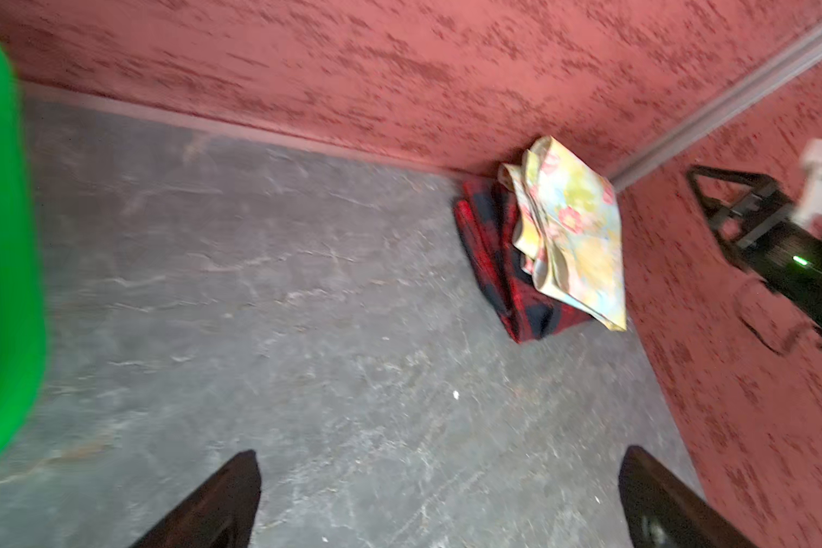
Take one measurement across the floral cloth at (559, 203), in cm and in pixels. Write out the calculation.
True size ≈ 24.2 cm
Endpoints: (545, 136), (584, 311)
Apparent size = sqrt((584 - 545)^2 + (311 - 136)^2) = 179 px
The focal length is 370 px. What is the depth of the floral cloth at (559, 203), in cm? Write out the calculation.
Distance from the camera = focal length * true size / apparent size = 370 * 24.2 / 179 = 50.0 cm
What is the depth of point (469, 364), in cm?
42.5
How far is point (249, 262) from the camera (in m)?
0.33
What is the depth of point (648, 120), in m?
0.62
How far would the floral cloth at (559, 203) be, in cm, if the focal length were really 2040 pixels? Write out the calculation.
Distance from the camera = focal length * true size / apparent size = 2040 * 24.2 / 179 = 275.8 cm
